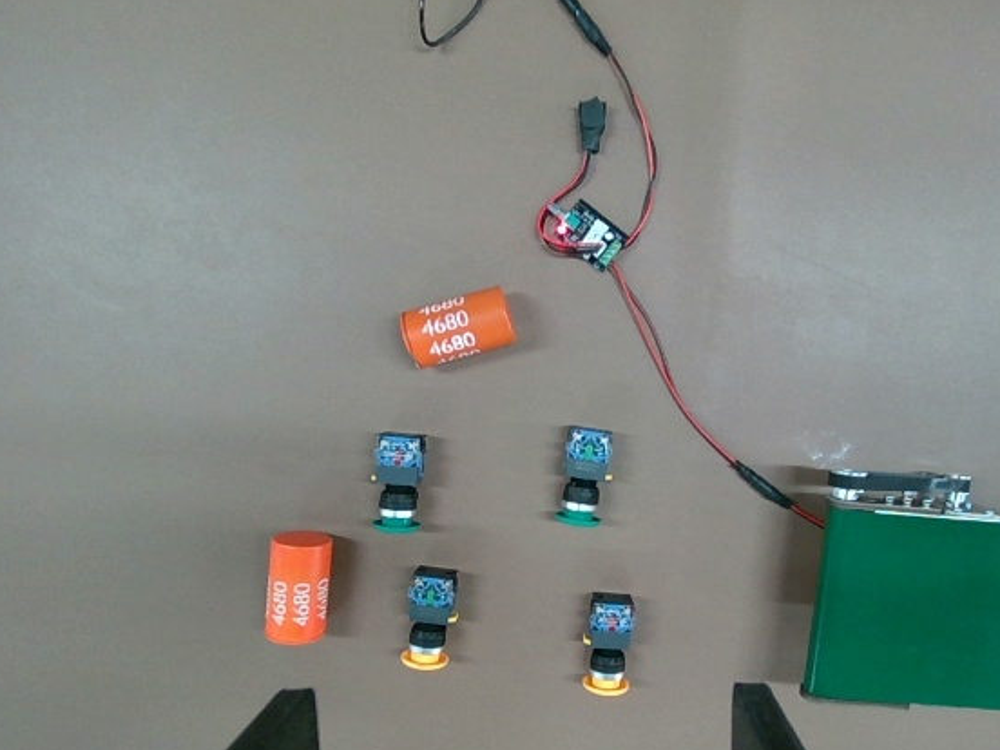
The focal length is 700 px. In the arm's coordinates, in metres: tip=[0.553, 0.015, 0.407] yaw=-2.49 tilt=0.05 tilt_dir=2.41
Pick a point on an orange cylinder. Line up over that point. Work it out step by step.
Orange cylinder: at (453, 328)
Where the gripper would land: (557, 440)
Offset right in the image: about -0.076 m
Offset up in the image: about 0.092 m
Image right, in the arm's axes = (cos(yaw), sin(yaw)) = (cos(-2.49), sin(-2.49)) = (-0.795, -0.606)
Image up, in the arm's axes = (-sin(yaw), cos(yaw)) = (0.606, -0.795)
Move = offset right * image right + offset up * image up = -0.076 * (-0.795, -0.606) + 0.092 * (0.606, -0.795) = (0.116, -0.027) m
Target = tip + move = (0.553, 0.015) + (0.116, -0.027) = (0.669, -0.012) m
Distance to move = sqrt(0.116^2 + (-0.027)^2) = 0.119 m
Lined up to begin with (within 0.02 m)? 0.119 >= 0.02, so no
